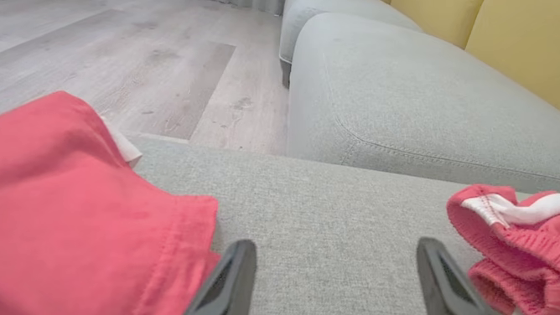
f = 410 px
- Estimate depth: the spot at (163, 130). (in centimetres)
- 121.3 cm
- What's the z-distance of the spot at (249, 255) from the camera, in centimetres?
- 9.8 cm
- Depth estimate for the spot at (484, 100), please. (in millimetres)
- 670 mm
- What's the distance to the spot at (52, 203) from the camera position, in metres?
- 0.152 m
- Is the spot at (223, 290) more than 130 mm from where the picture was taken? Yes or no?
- no
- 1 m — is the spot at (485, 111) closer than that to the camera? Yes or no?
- yes
